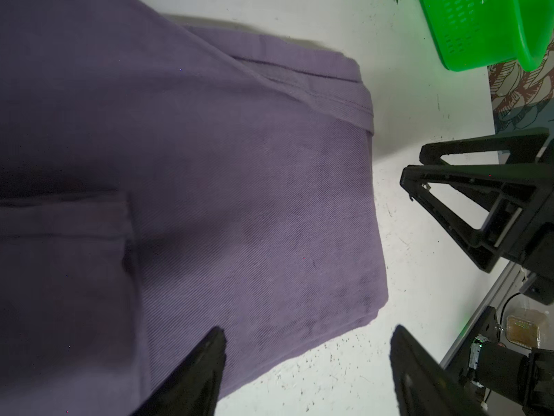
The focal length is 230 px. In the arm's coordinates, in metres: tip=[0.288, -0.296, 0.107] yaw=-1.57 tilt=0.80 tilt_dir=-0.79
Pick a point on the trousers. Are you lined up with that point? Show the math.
Trousers: at (245, 197)
Going straight down, the gripper lands at: (240, 291)
Offset right in the image ≈ 0.000 m
Offset up in the image ≈ 0.058 m
Image right, in the arm's axes = (cos(yaw), sin(yaw)) = (cos(-1.57), sin(-1.57)) = (0.001, -1.000)
Image up, in the arm's axes = (-sin(yaw), cos(yaw)) = (1.000, 0.001)
Move = offset right · image right + offset up · image up = 0.000 · (0.001, -1.000) + 0.058 · (1.000, 0.001) = (0.058, 0.000) m
New position = tip + move = (0.288, -0.296) + (0.058, 0.000) = (0.346, -0.296) m
Length of the move = √(0.058² + 0.000²) = 0.058 m
Lined up (within 0.02 m)? 0.058 ≥ 0.02, so no
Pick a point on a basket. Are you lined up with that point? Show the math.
Basket: at (479, 32)
Going straight down, the gripper lands at: (240, 291)
Offset right in the image ≈ 0.286 m
Offset up in the image ≈ 0.265 m
Image right, in the arm's axes = (cos(yaw), sin(yaw)) = (cos(-1.57), sin(-1.57)) = (0.001, -1.000)
Image up, in the arm's axes = (-sin(yaw), cos(yaw)) = (1.000, 0.001)
Move = offset right · image right + offset up · image up = 0.286 · (0.001, -1.000) + 0.265 · (1.000, 0.001) = (0.265, -0.286) m
New position = tip + move = (0.288, -0.296) + (0.265, -0.286) = (0.553, -0.582) m
Length of the move = √(0.265² + (-0.286)²) = 0.390 m
Lined up (within 0.02 m)? 0.390 ≥ 0.02, so no
